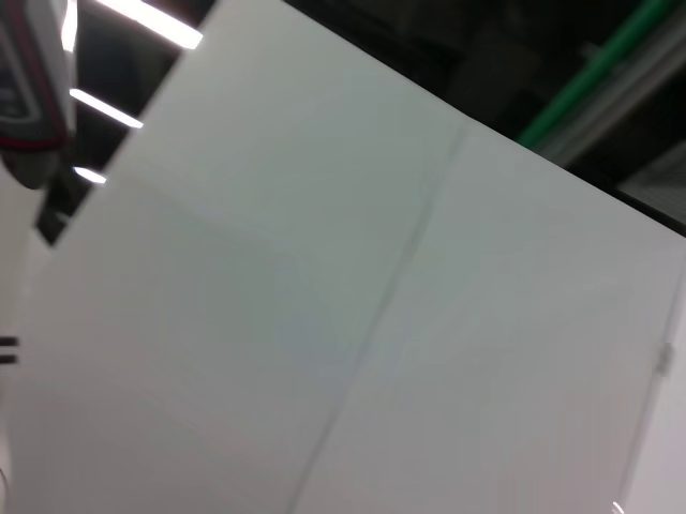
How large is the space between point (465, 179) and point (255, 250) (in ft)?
1.095

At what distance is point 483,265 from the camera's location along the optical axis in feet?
3.058

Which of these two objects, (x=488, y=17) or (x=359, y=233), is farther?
(x=488, y=17)

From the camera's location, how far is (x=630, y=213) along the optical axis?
1013mm

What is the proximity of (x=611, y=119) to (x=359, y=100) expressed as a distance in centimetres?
205.8

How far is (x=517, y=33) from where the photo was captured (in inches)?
110.57

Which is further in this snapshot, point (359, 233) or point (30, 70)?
point (359, 233)

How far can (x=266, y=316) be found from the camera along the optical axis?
2.739ft

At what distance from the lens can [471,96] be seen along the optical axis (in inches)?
126.52

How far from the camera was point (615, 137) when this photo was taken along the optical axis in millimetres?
3077

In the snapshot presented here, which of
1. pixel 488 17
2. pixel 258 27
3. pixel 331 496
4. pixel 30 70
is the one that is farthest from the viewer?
pixel 488 17

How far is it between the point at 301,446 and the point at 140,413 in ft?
0.639

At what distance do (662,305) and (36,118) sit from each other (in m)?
0.919

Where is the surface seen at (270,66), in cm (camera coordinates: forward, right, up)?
(94.0, -11.5, 27.7)

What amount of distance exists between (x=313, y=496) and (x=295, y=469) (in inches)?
1.50

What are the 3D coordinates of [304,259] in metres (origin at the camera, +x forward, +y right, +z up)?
(0.870, -0.061, -0.001)

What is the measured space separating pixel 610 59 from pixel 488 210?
1.874m

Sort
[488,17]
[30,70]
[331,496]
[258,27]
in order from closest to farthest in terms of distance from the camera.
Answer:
[30,70] → [331,496] → [258,27] → [488,17]

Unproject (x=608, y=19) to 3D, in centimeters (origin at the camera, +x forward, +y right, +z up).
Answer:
(254.0, 100.0, 92.7)

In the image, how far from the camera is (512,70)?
296.3 centimetres

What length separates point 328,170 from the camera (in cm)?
91.6

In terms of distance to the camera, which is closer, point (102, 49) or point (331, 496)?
point (331, 496)

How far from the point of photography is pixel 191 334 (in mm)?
805
